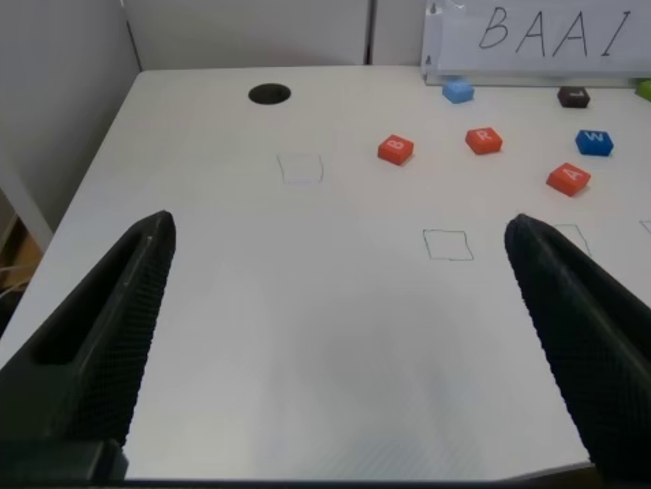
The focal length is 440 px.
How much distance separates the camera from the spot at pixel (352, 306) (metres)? 0.366 m
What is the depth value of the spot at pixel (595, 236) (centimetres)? 42.5 cm
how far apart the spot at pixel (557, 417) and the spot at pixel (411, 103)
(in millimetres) 418 mm
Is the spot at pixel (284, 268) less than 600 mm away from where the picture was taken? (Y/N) Y
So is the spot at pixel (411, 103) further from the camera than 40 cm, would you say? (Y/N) Y
